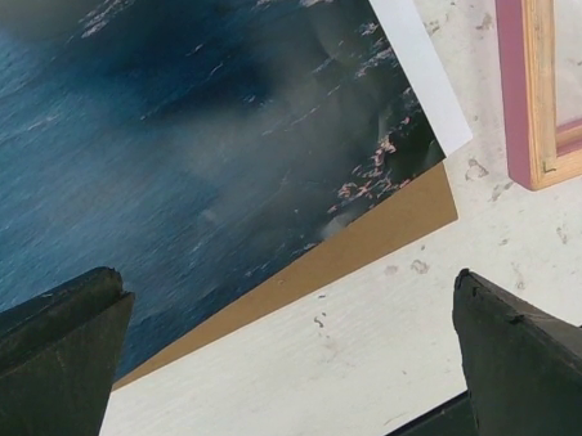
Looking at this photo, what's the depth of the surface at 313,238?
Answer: 27.4 cm
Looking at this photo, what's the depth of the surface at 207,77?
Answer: 23.0 cm
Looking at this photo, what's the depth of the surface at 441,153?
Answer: 27.1 cm
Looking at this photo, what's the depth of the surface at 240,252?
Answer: 26.8 cm
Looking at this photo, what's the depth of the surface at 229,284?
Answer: 27.4 cm
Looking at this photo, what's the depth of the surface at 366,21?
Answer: 23.5 cm
